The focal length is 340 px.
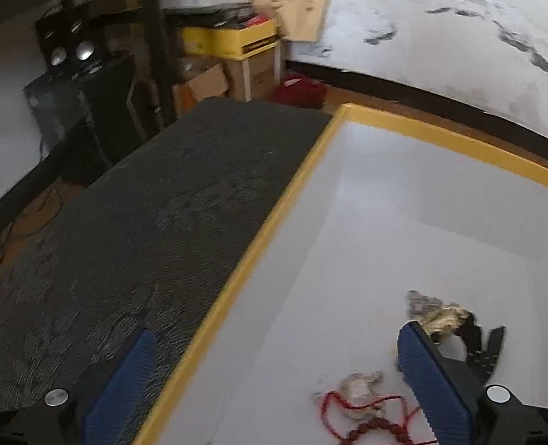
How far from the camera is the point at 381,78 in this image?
1410mm

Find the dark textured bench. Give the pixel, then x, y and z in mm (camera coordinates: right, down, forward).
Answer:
(164,232), at (-106, 9, 311)

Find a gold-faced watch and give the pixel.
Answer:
(445, 319)

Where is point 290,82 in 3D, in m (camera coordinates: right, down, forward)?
(0.072, -0.612, 1.379)

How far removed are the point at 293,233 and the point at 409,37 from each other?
4.640 ft

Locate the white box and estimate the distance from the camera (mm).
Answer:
(273, 232), 180 mm

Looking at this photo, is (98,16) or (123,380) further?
(98,16)

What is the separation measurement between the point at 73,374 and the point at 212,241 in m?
0.17

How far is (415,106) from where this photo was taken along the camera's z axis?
1.42 meters

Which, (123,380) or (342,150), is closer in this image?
(123,380)

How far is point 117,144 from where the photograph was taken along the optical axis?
91.9 centimetres

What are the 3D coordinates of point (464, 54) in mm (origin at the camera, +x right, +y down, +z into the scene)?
(816, -735, 1146)

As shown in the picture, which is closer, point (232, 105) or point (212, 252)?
point (212, 252)

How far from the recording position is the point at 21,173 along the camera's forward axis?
94.6cm

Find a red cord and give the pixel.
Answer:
(325, 407)

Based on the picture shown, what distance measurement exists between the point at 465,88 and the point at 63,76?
5.064 ft

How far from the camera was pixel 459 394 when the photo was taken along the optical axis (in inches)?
2.65

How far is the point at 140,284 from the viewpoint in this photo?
271 millimetres

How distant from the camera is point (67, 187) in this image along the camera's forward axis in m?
1.07

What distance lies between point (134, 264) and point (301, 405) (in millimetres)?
188

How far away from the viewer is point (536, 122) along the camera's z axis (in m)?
1.14
